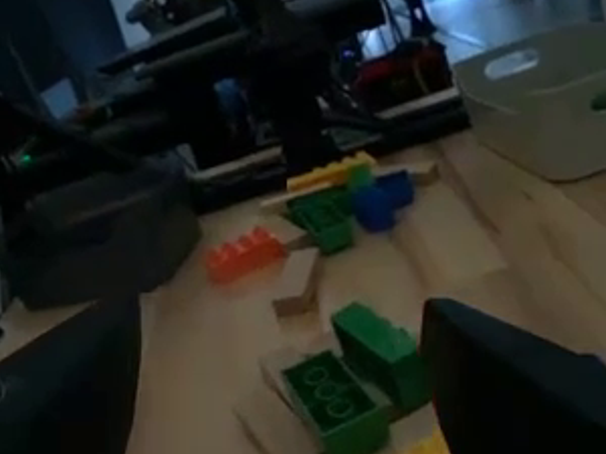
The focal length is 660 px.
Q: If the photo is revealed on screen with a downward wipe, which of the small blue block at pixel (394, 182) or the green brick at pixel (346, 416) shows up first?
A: the small blue block
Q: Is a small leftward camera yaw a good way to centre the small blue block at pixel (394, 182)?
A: no
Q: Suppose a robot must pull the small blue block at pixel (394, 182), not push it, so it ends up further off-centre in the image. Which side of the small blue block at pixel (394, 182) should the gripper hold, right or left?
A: right
